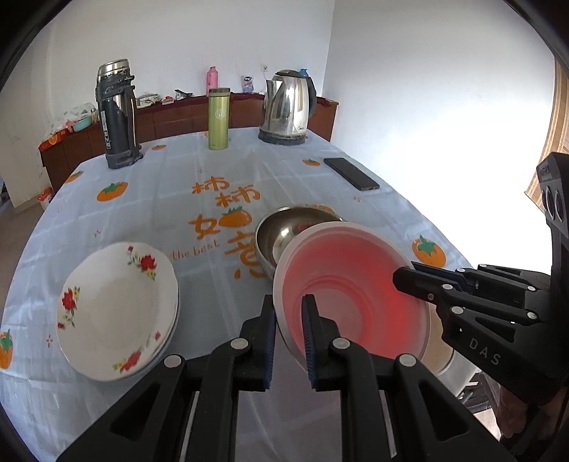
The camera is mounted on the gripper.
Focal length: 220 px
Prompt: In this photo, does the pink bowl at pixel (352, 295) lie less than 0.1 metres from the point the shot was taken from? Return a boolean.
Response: false

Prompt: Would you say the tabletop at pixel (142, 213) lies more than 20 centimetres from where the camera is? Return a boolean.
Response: true

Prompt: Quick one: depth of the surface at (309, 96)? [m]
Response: 0.62

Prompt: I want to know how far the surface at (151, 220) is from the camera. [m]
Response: 0.33

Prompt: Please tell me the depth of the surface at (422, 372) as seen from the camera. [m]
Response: 0.05

